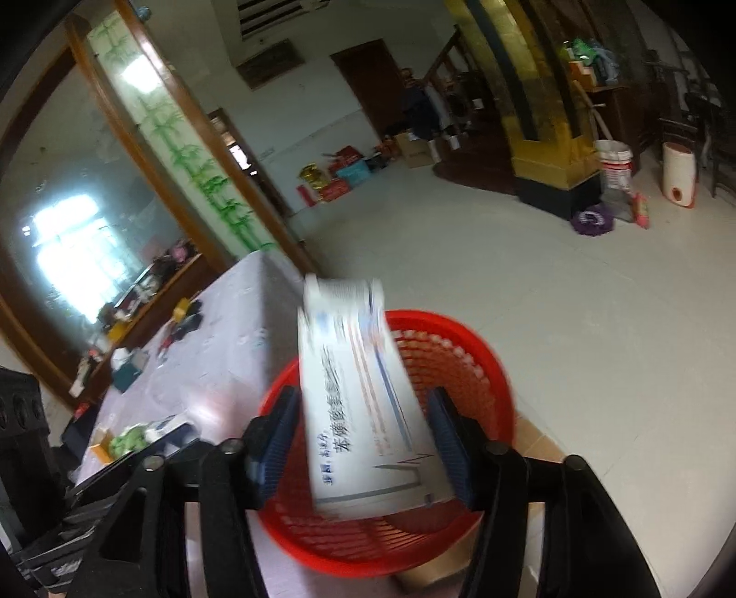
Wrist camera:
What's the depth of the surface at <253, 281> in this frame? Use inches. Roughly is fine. 24
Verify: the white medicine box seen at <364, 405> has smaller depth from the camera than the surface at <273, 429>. no
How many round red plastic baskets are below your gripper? One red basket.
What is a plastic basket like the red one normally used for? It is normally used for holding or carrying things.
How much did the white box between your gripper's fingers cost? I can't tell its price.
